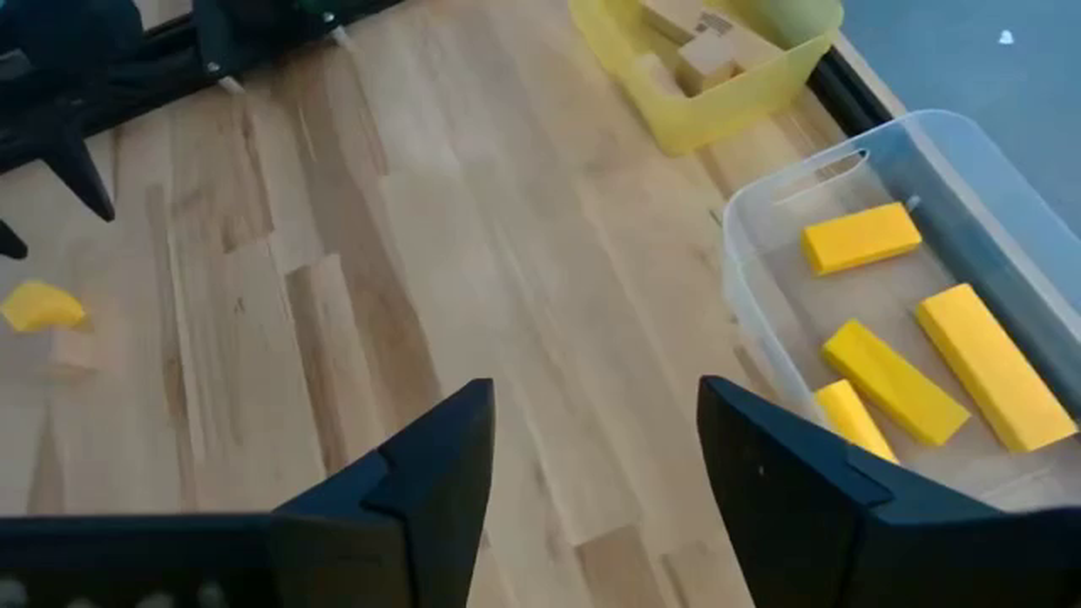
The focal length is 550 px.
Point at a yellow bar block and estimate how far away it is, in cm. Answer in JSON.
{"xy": [1031, 421], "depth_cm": 27.9}
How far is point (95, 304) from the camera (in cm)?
42.4
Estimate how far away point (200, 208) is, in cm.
44.2
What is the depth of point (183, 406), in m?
0.380
